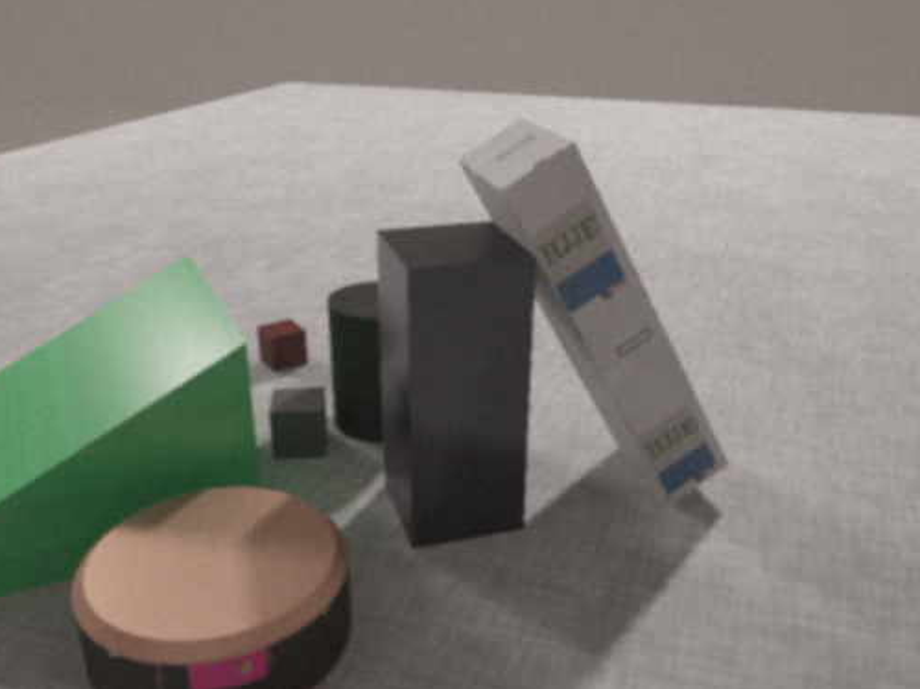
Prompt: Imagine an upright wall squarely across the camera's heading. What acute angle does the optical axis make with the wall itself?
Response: 66 degrees

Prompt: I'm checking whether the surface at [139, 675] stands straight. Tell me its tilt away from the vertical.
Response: 0 degrees

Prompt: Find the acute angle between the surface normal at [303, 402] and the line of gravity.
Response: 1 degree

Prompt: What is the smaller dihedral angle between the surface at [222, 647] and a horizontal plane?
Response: 46 degrees

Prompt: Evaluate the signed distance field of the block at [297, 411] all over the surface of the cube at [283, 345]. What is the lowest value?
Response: 6.8 centimeters

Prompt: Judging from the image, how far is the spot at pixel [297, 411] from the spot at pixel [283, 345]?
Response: 9.6 centimeters

